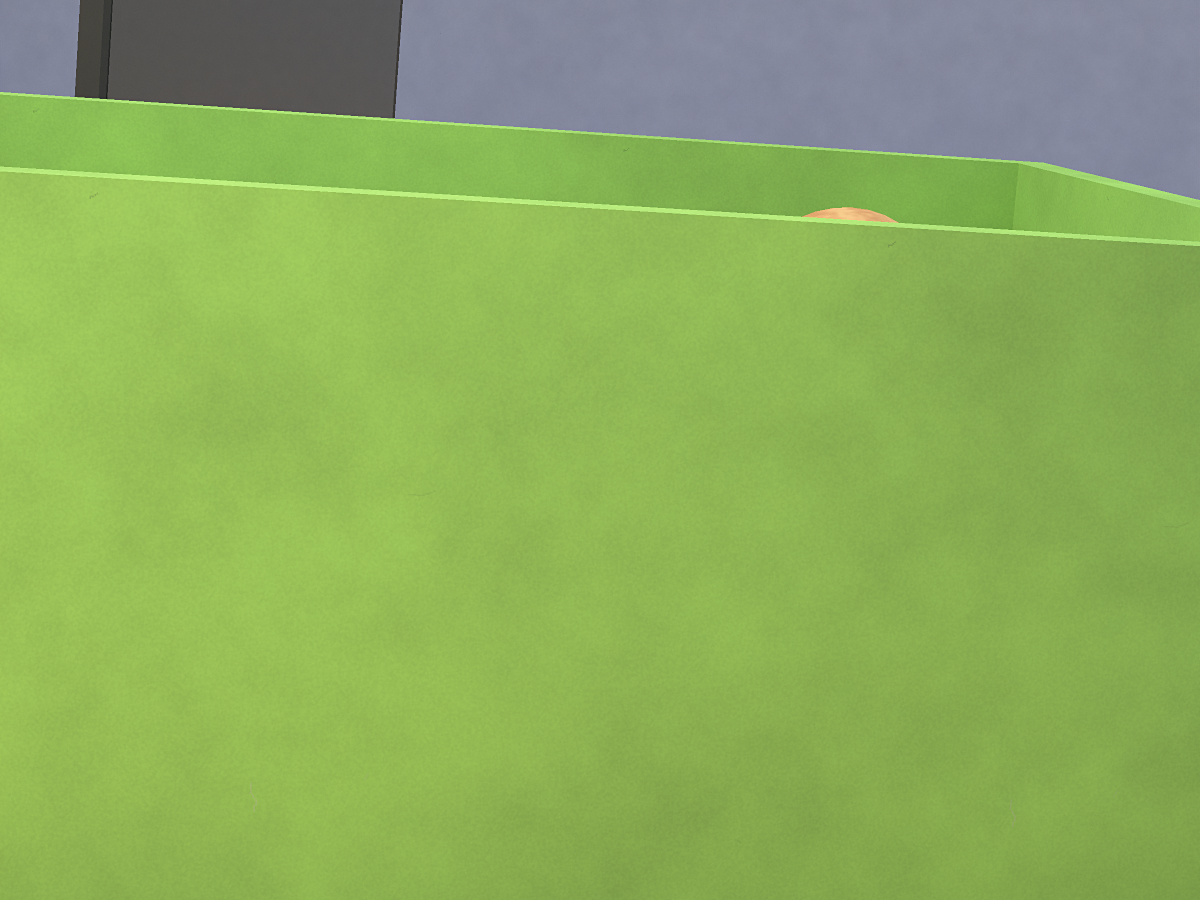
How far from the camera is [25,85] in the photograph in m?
5.00

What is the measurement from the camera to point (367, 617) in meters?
0.76

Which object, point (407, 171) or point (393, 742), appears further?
point (407, 171)

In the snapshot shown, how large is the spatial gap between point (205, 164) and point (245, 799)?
0.31m

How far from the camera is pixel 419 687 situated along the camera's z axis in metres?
0.77

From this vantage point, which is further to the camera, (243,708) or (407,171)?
(407,171)

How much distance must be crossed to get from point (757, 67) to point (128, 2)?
3.58 metres

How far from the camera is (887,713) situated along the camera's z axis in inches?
31.21

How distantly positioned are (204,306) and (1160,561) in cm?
24.2

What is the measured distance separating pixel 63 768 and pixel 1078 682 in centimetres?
24.6

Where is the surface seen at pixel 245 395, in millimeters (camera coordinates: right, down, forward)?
(-81, -12, 747)

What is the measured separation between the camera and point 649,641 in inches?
30.59

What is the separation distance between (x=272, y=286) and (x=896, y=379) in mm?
150

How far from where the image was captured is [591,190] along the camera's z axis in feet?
3.44

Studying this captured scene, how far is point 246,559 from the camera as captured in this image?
0.75 metres

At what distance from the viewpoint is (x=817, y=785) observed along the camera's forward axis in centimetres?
79.2

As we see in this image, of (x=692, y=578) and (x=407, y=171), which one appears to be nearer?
(x=692, y=578)

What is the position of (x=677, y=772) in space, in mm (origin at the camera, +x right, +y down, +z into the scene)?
(19, 77, 784)

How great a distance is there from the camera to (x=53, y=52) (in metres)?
4.98

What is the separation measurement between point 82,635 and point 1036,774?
0.770 feet

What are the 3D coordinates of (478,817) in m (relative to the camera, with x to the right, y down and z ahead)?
(-0.029, 0.087, 0.775)
